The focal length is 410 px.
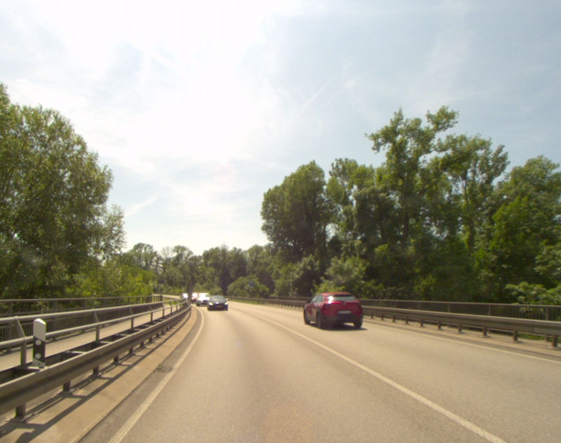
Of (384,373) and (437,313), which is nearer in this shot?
(384,373)

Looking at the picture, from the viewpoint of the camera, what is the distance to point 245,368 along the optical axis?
8556 millimetres

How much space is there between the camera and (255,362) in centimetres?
968

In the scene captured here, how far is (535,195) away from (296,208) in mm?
36689

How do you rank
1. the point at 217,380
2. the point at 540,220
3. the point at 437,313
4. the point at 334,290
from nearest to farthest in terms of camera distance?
the point at 217,380, the point at 437,313, the point at 334,290, the point at 540,220

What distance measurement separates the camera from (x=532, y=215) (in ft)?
194

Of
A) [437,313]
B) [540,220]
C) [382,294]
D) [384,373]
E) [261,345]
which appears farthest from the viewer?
[540,220]

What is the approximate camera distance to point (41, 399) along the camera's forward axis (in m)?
4.03

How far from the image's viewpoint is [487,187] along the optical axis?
3013 inches

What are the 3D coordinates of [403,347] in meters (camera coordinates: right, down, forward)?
(3.59, 3.74, 11.97)

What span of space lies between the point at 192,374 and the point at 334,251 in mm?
64924

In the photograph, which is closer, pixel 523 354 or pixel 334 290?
pixel 523 354

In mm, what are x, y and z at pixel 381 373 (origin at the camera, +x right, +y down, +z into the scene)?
(2058, 3121, 8175)

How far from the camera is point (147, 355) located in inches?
396

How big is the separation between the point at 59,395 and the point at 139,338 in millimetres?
4124

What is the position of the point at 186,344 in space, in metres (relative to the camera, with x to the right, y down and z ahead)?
(-3.22, 4.13, 13.07)

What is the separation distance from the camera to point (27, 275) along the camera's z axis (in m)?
16.6

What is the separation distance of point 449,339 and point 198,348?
26.7 ft

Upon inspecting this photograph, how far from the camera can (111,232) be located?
66.2 ft

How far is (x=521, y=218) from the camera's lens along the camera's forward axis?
203 feet

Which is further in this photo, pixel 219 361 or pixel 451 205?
pixel 451 205

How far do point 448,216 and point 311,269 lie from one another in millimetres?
19346

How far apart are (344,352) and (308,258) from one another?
2035 inches
